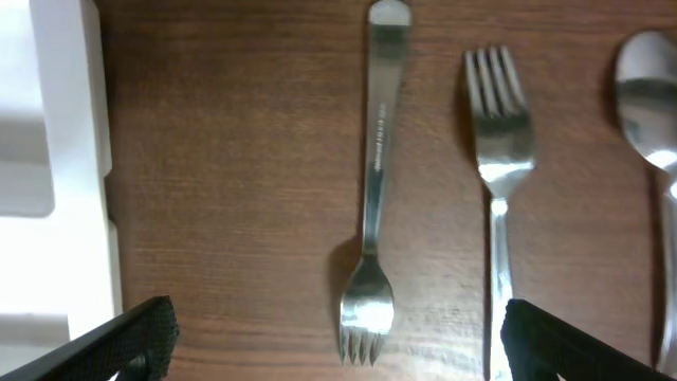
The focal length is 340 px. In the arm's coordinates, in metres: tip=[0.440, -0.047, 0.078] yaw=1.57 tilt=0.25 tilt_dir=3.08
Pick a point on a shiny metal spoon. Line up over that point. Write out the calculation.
Shiny metal spoon: at (647, 59)
Spot straight below the gripper: (333, 226)
Gap right in the picture ≈ 0.146 m
Gap up in the picture ≈ 0.083 m
Picture right, in the arm's axes = (cos(yaw), sin(yaw)) = (cos(1.57), sin(1.57)) = (0.001, 1.000)
Picture up, in the arm's axes = (-sin(yaw), cos(yaw)) = (-1.000, 0.001)
Move = gap right × picture right + gap up × picture up = 0.146 × (0.001, 1.000) + 0.083 × (-1.000, 0.001) = (-0.083, 0.146) m
Goal = tip + move = (0.440, -0.047) + (-0.083, 0.146) = (0.357, 0.099) m
Distance to move = √((-0.083)² + 0.146²) = 0.168 m
Lined up before moving (within 0.02 m)? 0.168 ≥ 0.02, so no
